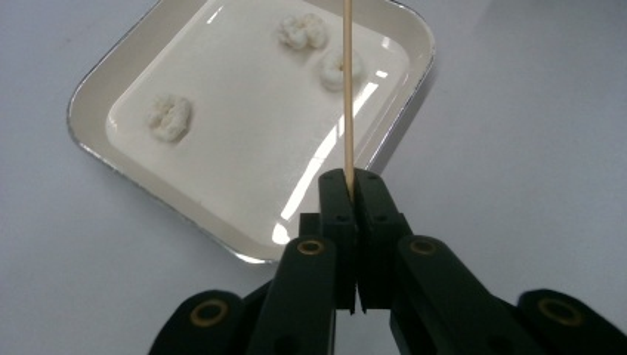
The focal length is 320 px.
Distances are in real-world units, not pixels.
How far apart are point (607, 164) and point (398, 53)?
0.379ft

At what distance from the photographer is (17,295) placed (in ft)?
0.494

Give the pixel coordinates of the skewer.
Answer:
(345,89)

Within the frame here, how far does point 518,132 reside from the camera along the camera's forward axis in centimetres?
16.2

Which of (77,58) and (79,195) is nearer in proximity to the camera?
(79,195)

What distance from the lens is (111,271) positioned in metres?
0.152

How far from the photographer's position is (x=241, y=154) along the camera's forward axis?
16.5cm

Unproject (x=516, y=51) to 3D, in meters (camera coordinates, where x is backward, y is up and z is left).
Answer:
(-0.177, 0.071, -0.113)

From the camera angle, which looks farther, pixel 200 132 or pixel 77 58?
pixel 77 58

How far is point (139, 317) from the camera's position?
144 mm

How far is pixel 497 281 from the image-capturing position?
0.140 meters

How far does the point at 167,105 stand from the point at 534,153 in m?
0.187

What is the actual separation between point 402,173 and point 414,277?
0.338 ft

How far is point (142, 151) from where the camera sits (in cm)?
16.9

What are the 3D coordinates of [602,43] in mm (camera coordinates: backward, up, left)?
(-175, 74, -158)

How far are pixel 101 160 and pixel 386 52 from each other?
15.7cm

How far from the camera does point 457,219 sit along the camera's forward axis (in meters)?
0.150

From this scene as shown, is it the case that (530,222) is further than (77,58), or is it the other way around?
(77,58)
